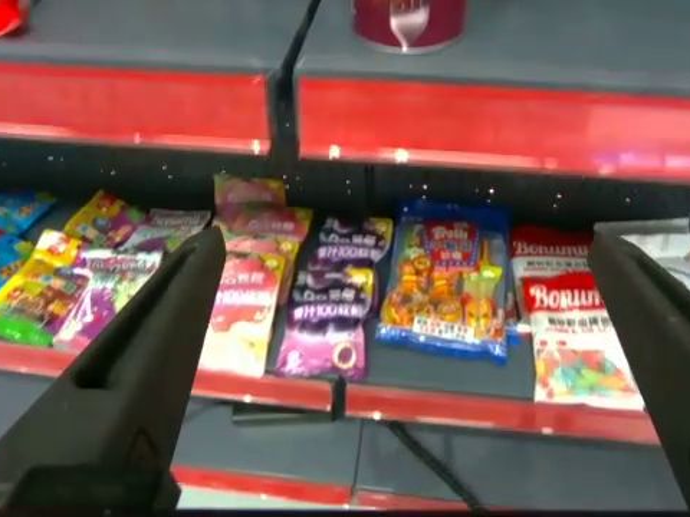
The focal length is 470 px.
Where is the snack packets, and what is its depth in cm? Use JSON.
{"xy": [440, 280], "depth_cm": 59.8}
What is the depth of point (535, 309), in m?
0.577
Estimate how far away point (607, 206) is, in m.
0.678
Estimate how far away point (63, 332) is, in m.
0.593
